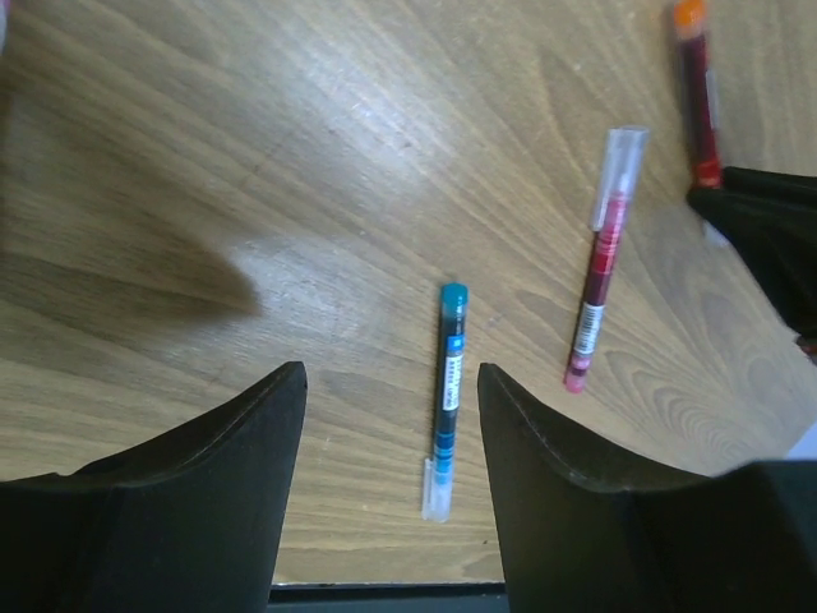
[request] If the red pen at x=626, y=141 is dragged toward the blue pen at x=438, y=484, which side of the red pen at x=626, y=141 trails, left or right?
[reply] right
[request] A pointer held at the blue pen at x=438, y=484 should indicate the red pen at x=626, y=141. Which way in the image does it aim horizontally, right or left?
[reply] right
